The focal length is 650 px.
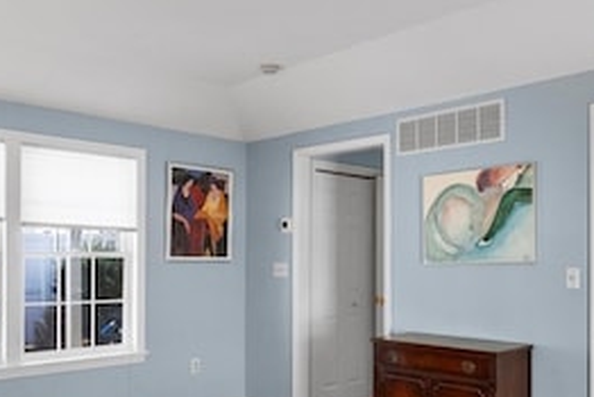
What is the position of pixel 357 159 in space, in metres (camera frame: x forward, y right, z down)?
(5.84, 0.55, -0.32)

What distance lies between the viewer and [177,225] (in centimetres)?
519

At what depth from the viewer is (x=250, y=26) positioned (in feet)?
12.2

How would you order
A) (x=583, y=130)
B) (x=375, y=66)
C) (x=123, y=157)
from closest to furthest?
(x=583, y=130)
(x=375, y=66)
(x=123, y=157)

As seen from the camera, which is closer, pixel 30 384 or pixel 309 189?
pixel 30 384

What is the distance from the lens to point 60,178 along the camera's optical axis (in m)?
4.66

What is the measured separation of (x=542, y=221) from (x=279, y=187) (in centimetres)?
234

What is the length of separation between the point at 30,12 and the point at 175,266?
7.40 ft

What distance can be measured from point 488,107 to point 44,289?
10.5ft

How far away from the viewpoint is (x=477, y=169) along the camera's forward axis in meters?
3.98

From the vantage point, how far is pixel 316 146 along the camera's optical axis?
5.08 metres

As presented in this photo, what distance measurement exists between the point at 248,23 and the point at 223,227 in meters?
2.19

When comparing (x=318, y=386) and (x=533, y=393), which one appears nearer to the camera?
(x=533, y=393)

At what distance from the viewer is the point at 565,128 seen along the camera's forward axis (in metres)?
3.59

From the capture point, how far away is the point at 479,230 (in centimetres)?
391

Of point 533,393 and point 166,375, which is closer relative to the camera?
point 533,393

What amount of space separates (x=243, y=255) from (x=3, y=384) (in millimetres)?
2140

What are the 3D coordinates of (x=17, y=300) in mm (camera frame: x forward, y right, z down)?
(4346, -1833, 690)

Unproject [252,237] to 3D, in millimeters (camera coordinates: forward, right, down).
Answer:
(5610, -368, 352)

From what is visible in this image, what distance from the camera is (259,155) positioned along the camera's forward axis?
560 cm

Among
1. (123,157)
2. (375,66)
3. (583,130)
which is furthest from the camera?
(123,157)

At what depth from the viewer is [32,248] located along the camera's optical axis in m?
4.50

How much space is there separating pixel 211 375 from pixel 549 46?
358cm
